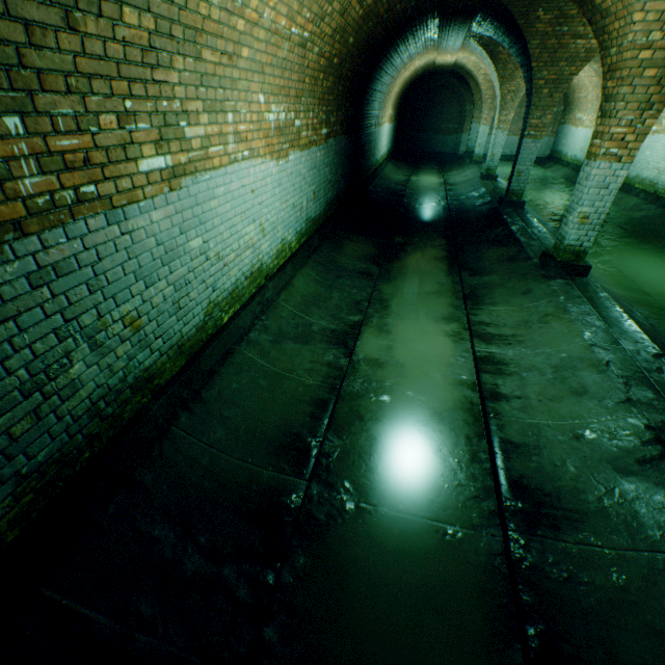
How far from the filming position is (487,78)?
1558 cm

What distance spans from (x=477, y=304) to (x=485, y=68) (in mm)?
12520

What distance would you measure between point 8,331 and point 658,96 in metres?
7.34

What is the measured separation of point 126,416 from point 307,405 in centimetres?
172

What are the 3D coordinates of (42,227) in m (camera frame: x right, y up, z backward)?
(-1.63, 0.59, -1.87)

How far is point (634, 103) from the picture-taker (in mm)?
4531

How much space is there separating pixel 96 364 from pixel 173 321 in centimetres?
83

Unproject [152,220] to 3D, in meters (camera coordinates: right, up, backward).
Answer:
(-1.43, 0.89, -2.65)

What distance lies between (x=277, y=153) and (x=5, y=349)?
13.3ft

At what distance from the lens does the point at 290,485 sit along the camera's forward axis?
9.57ft

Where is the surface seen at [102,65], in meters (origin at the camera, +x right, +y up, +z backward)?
(-1.38, 1.60, -1.99)

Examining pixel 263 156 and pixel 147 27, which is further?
pixel 263 156

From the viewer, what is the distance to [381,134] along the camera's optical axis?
49.1 ft

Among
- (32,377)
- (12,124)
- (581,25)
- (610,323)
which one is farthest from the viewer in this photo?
(581,25)

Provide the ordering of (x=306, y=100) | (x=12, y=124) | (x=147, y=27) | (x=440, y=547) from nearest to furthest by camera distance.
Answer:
(x=12, y=124) < (x=147, y=27) < (x=440, y=547) < (x=306, y=100)

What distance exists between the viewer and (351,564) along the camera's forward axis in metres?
2.54

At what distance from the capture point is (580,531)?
2.60m

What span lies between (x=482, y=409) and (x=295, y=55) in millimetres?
5073

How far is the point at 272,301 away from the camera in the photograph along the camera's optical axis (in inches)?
195

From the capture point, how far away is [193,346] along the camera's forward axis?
3477mm

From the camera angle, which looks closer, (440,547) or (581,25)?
(440,547)

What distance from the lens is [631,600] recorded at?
2.21 meters

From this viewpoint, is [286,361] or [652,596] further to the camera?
[286,361]
